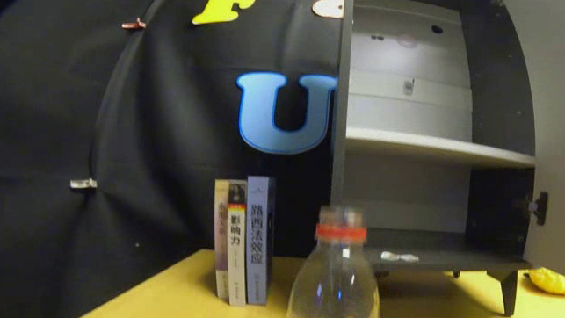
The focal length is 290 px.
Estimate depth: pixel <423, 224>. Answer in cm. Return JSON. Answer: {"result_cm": 61.0}
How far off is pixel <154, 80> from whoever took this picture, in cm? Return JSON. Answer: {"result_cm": 90.3}
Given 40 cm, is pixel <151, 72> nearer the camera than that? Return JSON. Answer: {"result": false}
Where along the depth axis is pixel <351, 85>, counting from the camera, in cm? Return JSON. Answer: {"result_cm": 67.3}
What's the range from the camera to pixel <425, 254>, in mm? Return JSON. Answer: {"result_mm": 401}
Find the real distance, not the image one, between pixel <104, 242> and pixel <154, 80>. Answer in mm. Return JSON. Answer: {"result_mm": 648}
